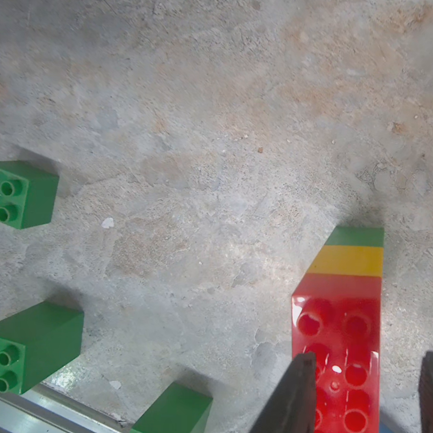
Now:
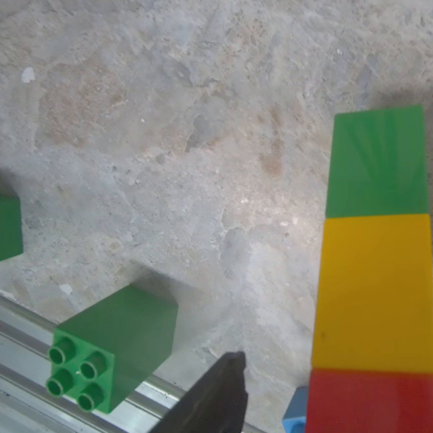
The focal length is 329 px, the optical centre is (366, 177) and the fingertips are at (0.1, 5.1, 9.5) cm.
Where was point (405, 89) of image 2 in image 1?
[392, 259]
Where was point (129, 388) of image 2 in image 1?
out of view
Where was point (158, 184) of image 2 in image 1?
[207, 308]
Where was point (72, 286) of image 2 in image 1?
[121, 382]
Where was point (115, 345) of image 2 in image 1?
out of view
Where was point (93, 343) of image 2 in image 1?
out of view
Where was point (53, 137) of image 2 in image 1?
[122, 269]
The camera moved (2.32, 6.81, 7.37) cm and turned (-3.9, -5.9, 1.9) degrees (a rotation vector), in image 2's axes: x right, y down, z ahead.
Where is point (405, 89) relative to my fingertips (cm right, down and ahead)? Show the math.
In image 1: (392, 259)
Lens distortion: small, but non-square pixels can throw off triangulation
Depth by eye ≈ 13.7 cm
Right of the camera ≈ 1.7 cm
Down from the camera ≈ -3.4 cm
From the fingertips = (right, down, depth) − fingertips = (1.7, -3.4, 13.7) − (0.1, 5.1, 9.5) = (1.6, -8.5, 4.2) cm
Between the fingers? no
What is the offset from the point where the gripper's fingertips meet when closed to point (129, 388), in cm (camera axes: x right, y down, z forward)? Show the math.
In image 1: out of view, so can't triangulate
Depth by eye ≈ 15.8 cm
Right of the camera ≈ -11.4 cm
Down from the camera ≈ 9.5 cm
From the fingertips = (right, down, depth) − fingertips = (-11.4, 9.5, 15.8) − (0.1, 5.1, 9.5) = (-11.5, 4.4, 6.3) cm
Between the fingers? no
